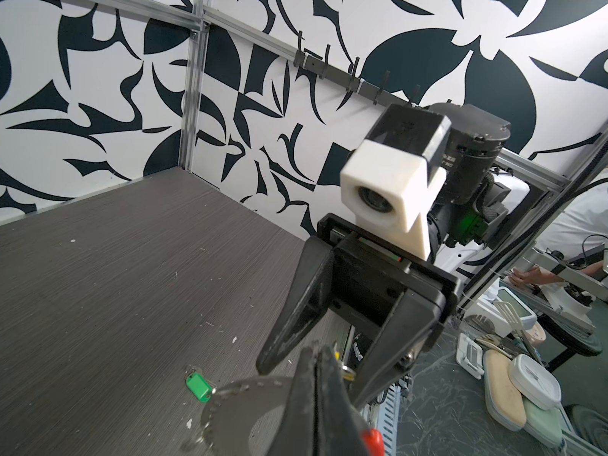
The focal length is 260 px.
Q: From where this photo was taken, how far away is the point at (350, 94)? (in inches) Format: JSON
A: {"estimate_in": 25.9}
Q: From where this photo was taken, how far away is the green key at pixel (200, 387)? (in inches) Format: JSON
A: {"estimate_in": 16.7}
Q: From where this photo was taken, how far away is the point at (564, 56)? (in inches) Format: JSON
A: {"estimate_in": 18.9}
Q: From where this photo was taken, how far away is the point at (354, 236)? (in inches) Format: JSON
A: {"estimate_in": 7.0}
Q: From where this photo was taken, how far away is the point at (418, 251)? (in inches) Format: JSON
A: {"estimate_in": 6.4}
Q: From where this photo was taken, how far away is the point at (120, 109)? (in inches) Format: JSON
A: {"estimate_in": 25.9}
